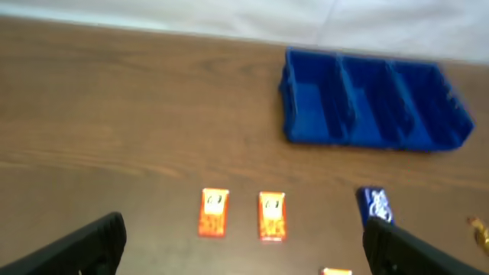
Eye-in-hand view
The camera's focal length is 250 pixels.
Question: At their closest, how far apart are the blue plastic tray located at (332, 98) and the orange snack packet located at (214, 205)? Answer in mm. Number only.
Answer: 131

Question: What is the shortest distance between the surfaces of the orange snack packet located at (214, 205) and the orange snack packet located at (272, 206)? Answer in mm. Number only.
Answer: 45

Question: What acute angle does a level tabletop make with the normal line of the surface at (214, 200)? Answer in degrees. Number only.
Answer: 88

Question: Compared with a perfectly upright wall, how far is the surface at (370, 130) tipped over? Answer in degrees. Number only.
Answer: 90

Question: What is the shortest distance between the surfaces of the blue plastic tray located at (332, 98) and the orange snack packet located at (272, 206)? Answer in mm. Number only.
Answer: 88

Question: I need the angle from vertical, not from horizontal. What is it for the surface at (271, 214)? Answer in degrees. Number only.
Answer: 75

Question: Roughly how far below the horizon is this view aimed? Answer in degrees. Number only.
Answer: 56

